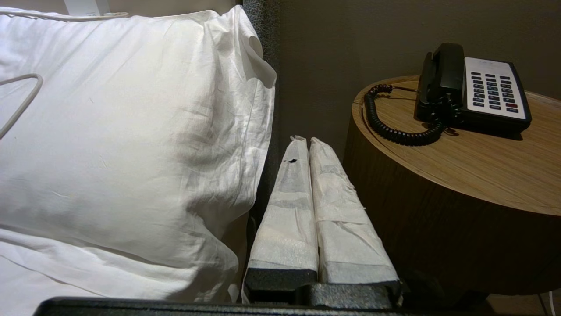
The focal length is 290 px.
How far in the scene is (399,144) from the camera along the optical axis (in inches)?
15.93

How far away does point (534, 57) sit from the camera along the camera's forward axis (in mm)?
664

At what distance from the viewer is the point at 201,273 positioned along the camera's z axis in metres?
0.275

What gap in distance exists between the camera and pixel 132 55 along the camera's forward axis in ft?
1.176

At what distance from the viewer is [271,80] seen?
440 millimetres

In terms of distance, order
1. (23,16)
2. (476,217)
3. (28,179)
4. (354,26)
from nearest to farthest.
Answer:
(28,179) → (476,217) → (23,16) → (354,26)

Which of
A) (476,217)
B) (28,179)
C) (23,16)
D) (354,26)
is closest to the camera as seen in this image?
(28,179)

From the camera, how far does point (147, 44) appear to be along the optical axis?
14.83 inches

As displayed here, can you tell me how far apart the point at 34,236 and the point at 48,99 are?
14.5 centimetres

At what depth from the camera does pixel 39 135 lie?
0.276 meters

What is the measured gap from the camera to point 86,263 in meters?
0.255

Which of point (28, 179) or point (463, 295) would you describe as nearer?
point (28, 179)

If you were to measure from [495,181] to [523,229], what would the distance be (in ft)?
0.203

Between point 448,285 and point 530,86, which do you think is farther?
point 530,86

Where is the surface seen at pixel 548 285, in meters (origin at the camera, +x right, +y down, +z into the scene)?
(0.345, 0.158, 0.375)

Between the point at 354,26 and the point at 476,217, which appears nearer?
the point at 476,217

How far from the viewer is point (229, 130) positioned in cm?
38.6

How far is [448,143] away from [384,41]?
1.179 ft

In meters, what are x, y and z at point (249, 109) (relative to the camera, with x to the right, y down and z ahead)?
(-0.051, -0.080, 0.421)

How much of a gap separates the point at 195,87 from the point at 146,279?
8.47 inches

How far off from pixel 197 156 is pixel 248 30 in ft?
0.666

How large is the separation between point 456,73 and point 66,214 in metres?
0.543

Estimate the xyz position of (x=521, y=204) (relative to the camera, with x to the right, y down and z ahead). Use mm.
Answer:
(263, 45, 316)
